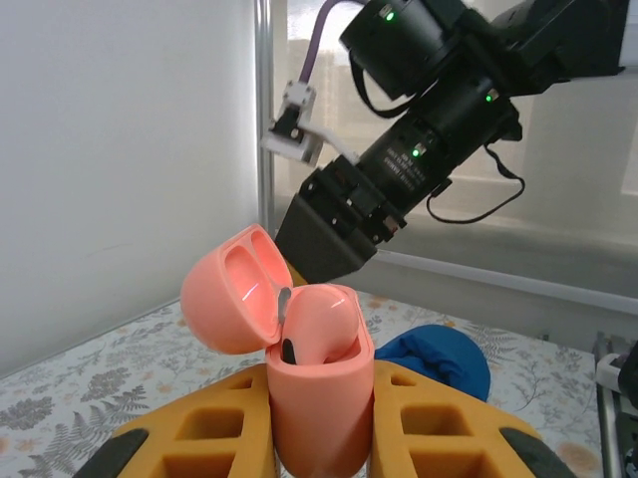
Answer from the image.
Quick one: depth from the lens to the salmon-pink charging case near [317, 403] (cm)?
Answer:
6.9 centimetres
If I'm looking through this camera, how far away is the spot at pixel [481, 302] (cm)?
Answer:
82.6 centimetres
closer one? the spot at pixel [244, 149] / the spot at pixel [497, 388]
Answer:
the spot at pixel [497, 388]
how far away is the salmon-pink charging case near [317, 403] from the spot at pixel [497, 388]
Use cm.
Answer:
56.9 centimetres
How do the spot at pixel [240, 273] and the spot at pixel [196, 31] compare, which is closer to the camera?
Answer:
the spot at pixel [240, 273]
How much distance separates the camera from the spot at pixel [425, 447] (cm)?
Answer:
6.1 centimetres
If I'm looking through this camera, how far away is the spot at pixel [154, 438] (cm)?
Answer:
6.4 centimetres
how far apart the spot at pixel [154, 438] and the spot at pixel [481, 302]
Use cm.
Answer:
85.7 centimetres
